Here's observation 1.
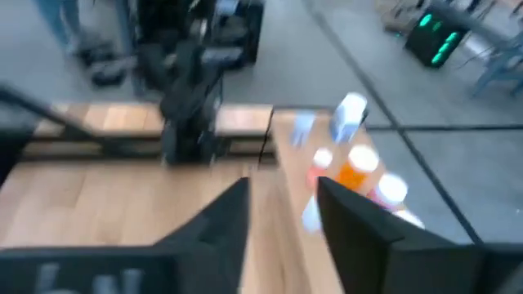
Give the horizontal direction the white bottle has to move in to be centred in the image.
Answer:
left
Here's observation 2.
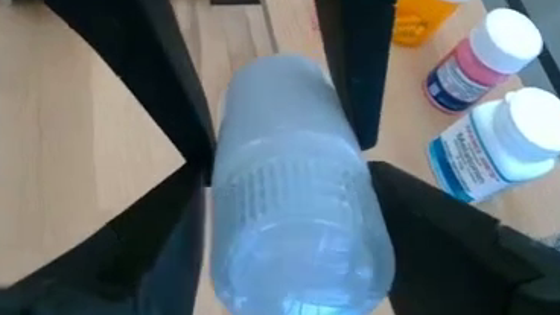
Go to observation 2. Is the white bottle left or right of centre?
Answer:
right
